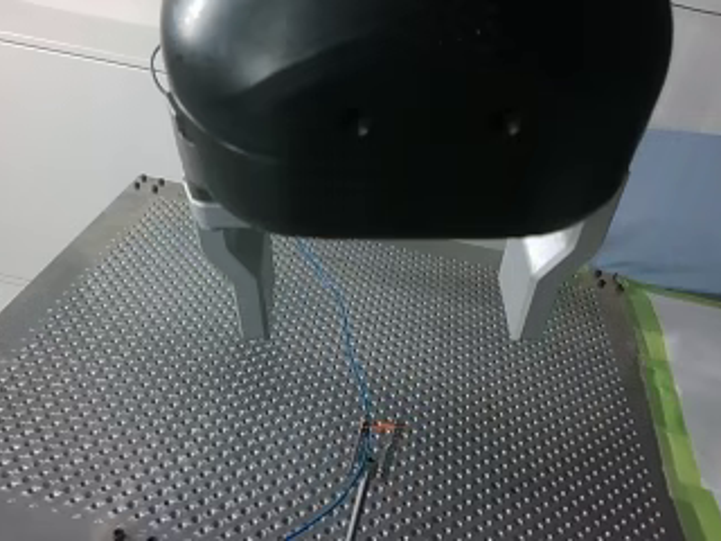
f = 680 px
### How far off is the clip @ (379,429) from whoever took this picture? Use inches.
29.1 inches

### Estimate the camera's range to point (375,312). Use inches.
36.8 inches

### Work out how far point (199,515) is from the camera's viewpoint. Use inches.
24.2 inches

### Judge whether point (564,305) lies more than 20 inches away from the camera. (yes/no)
Yes

